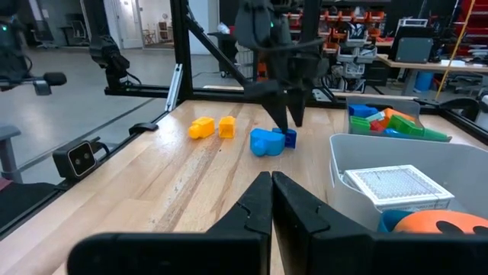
Switching this landscape shot to portrait by rotating it 90 degrees to the left, is the blue brick located at (290, 137) below or above the small yellow plastic brick located at (202, 128)?
=> above
From the camera's view, to catch the small yellow plastic brick located at (202, 128) before it topples sideways into the blue brick located at (290, 137), put the support on its left or right side?
=> right
